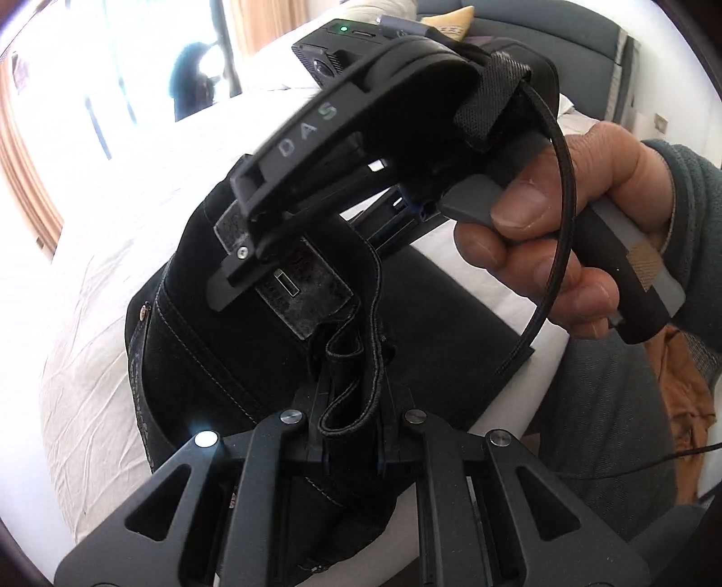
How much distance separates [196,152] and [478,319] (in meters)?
0.991

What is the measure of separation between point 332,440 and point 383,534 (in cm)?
16.5

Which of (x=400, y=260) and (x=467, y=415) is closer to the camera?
(x=467, y=415)

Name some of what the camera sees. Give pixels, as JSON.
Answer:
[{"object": "grey upholstered headboard", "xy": [563, 32]}, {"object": "creased white sheet", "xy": [90, 316]}, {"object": "window", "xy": [113, 90]}]

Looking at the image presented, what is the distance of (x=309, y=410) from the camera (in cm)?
8.5

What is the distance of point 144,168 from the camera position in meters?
0.827

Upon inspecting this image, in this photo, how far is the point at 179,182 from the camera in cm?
60.3

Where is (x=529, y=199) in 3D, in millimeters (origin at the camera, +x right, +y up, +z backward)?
(54, 30, -71)

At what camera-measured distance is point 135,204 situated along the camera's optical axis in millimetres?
581

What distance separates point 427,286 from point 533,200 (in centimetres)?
23.4

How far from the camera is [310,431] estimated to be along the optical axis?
7.7cm

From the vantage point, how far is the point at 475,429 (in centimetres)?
20.1

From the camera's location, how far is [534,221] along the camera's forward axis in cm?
7.2

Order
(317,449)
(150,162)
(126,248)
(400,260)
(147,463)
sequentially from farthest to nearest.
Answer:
1. (150,162)
2. (126,248)
3. (400,260)
4. (147,463)
5. (317,449)

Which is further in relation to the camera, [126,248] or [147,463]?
[126,248]

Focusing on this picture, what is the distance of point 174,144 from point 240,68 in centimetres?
196.4

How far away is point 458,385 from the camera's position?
8.96 inches

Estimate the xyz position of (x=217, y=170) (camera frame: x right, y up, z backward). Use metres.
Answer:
(-0.354, 0.320, -0.599)
